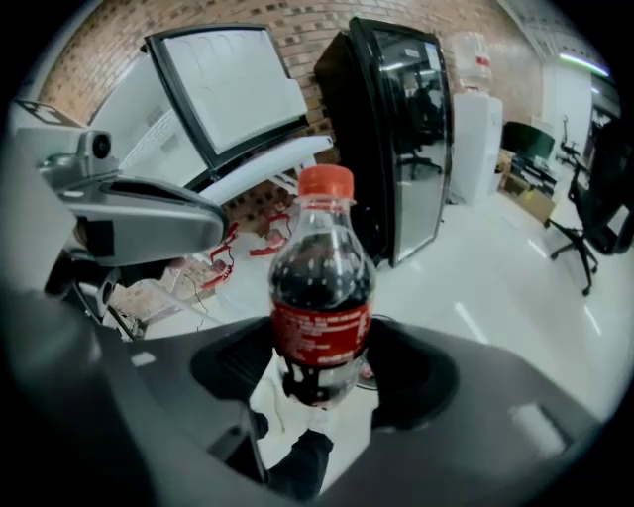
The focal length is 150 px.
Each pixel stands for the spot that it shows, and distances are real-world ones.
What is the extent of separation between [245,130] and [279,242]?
351 mm

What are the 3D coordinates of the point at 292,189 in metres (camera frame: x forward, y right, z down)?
(0.446, -0.084, -0.183)

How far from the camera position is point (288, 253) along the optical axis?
74 millimetres

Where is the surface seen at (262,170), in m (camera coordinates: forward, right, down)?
(0.216, -0.092, -0.124)

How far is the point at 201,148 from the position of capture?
26.4 cm

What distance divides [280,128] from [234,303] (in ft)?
2.104

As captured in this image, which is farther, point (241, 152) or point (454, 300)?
point (454, 300)

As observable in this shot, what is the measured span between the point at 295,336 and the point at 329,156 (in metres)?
0.893

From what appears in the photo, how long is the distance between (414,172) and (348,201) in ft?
1.871

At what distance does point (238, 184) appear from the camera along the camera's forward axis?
8.51 inches

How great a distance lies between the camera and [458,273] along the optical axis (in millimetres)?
631

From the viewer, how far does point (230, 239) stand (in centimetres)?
69.6

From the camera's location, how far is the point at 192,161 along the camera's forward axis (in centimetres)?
30.9

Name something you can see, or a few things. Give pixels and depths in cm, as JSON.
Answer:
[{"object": "bottle", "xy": [323, 297], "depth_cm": 6.1}]

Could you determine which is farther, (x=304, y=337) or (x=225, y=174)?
(x=225, y=174)

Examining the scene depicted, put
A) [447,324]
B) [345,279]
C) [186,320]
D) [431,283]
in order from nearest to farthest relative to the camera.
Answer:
[345,279] → [447,324] → [431,283] → [186,320]

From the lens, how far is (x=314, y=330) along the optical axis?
0.063 meters

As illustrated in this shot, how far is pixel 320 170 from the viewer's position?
0.069 m
